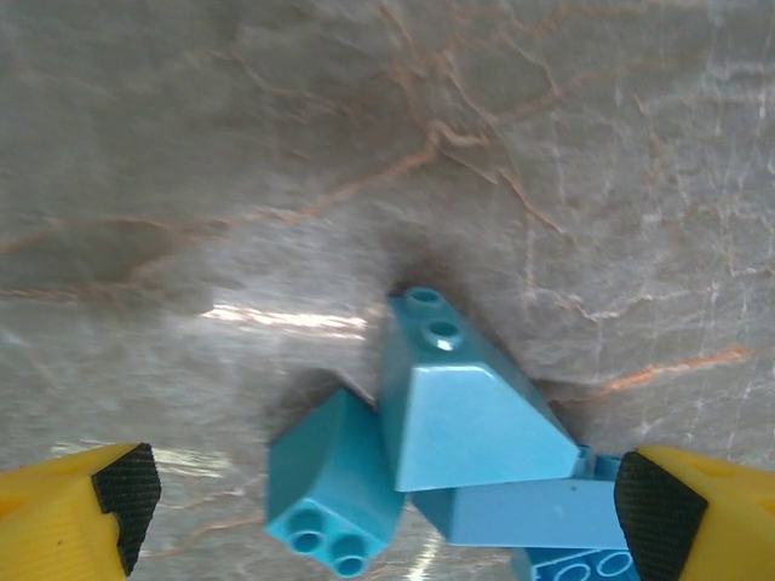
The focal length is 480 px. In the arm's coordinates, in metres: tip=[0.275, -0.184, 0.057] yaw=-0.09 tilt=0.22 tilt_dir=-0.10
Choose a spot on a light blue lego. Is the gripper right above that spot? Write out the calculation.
Light blue lego: pixel (334, 505)
Going straight down, the gripper lands at: (353, 347)
Offset right in the picture: about -0.010 m
Offset up in the picture: about -0.029 m
Picture right, in the arm's axes = (cos(yaw), sin(yaw)) = (cos(-0.09), sin(-0.09)) = (0.996, -0.090)
Picture up, in the arm's axes = (-sin(yaw), cos(yaw)) = (0.090, 0.996)
Move = offset right * picture right + offset up * picture up = -0.010 * (0.996, -0.090) + (-0.029) * (0.090, 0.996) = (-0.013, -0.028) m
New position = tip + move = (0.275, -0.184) + (-0.013, -0.028) = (0.262, -0.212) m
Distance to move = sqrt((-0.013)^2 + (-0.028)^2) = 0.031 m
Lined up (within 0.02 m)? 0.031 >= 0.02, so no
